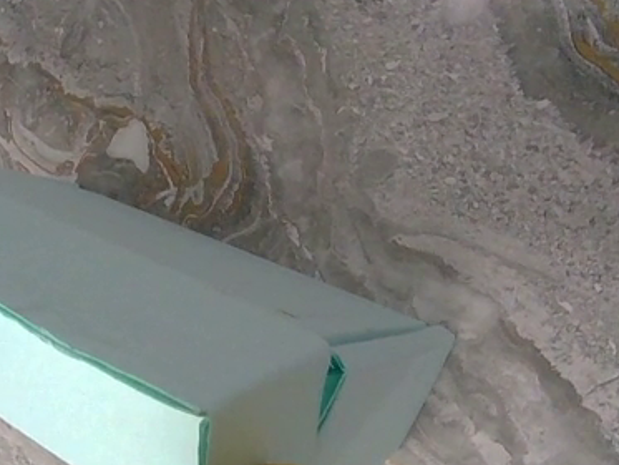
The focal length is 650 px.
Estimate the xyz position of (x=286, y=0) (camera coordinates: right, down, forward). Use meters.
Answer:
(-0.009, -0.081, 0.230)

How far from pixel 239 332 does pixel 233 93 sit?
150 mm

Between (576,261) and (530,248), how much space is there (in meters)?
0.012

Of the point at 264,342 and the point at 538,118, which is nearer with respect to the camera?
the point at 264,342

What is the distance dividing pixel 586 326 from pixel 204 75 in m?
0.151

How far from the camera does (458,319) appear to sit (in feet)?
0.655

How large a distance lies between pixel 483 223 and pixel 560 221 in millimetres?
20

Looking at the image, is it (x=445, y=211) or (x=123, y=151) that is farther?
(x=123, y=151)

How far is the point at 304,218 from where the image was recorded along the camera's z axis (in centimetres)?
22.0

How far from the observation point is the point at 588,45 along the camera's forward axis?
0.195 meters

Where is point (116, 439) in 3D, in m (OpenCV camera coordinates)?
(-0.034, 0.037, 0.111)

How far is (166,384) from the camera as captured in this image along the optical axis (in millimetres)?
81

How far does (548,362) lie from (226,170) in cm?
12.1

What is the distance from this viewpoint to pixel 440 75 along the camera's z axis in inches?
8.22

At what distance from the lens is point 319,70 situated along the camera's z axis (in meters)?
0.223

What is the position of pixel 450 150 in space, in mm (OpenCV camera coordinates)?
(42, -25, 205)

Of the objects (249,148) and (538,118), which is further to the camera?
(249,148)

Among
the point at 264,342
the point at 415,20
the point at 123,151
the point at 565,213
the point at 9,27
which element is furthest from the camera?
the point at 9,27

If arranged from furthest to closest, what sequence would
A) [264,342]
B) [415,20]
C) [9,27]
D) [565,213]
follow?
[9,27]
[415,20]
[565,213]
[264,342]

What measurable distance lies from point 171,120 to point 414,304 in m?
0.112

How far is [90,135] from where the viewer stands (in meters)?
0.255

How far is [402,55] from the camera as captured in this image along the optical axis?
0.213 metres

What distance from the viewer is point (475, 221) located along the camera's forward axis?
0.201 m
